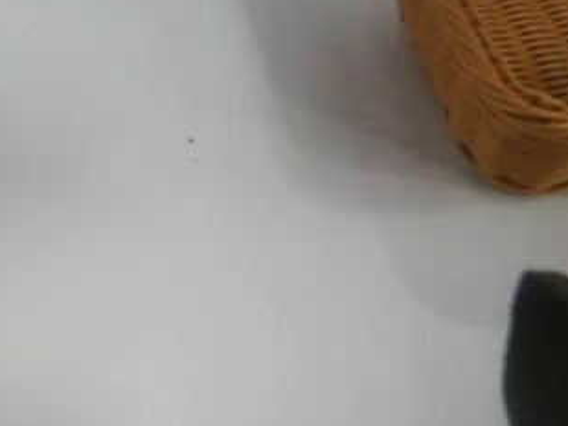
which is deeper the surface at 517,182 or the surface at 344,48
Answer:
surface at 344,48
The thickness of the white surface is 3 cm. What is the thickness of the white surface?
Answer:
3 cm
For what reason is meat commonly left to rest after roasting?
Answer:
Resting allows the juices to redistribute, so that the meat remains moist when it is carved.
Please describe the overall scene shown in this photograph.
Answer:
The photograph shows a mostly bare, white surface with a few tiny dark specks on it. Part of a brown wicker basket is visible in the upper right corner, with a soft shadow beside it. A dark, blurry shape appears at the lower right edge.
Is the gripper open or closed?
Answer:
This cannot be determined, as too little of the gripper is visible.
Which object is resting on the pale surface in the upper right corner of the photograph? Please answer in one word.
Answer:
Basket
